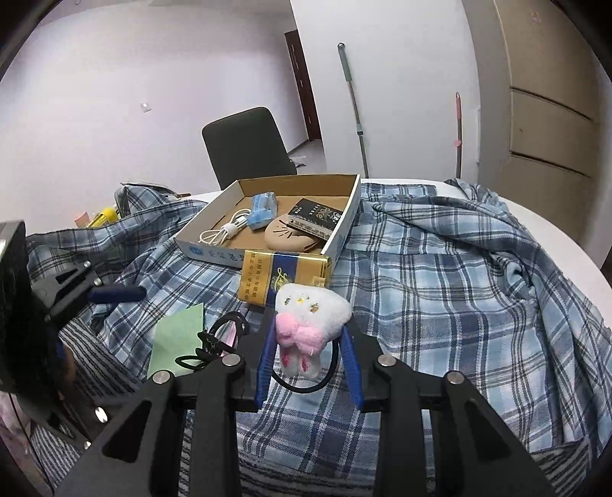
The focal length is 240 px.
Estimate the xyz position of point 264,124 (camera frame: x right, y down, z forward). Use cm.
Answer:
(-19.2, -61.5, 97.5)

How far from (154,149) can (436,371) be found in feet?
7.019

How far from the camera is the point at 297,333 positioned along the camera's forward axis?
0.106 m

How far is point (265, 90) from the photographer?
2684 millimetres

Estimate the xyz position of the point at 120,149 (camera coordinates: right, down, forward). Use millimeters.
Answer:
(-1377, -792, 1213)

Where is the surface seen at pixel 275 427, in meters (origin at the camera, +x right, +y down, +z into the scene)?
(-0.022, 0.128, 0.140)

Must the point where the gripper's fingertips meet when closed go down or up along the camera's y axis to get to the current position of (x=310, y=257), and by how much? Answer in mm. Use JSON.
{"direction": "up", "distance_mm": 34}

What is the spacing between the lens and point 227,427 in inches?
1.95

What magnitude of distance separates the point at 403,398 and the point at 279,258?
0.175 m

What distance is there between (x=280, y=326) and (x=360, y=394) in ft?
0.177

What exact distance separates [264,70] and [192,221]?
3409 millimetres

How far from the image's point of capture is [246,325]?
0.207 metres

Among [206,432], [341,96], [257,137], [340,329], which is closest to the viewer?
[206,432]

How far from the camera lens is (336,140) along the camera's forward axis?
1313 millimetres

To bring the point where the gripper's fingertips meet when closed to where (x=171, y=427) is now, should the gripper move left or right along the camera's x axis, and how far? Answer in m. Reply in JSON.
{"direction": "left", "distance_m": 0.042}

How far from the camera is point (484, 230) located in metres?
0.202

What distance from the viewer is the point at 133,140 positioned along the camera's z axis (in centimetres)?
129.3

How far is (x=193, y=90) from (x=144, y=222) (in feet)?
7.178

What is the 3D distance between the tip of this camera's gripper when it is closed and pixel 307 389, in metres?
0.052

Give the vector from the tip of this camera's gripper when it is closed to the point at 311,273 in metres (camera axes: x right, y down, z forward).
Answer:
(0.005, -0.021, 0.078)

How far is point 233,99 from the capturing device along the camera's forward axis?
2212 mm

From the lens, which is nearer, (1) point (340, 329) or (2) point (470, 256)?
(1) point (340, 329)

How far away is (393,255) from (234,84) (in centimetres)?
292.4

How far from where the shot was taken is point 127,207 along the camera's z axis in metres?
0.361

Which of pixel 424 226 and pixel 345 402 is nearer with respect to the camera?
pixel 345 402

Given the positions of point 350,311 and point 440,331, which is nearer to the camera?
point 350,311

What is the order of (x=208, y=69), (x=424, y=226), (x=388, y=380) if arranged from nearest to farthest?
(x=388, y=380) < (x=424, y=226) < (x=208, y=69)
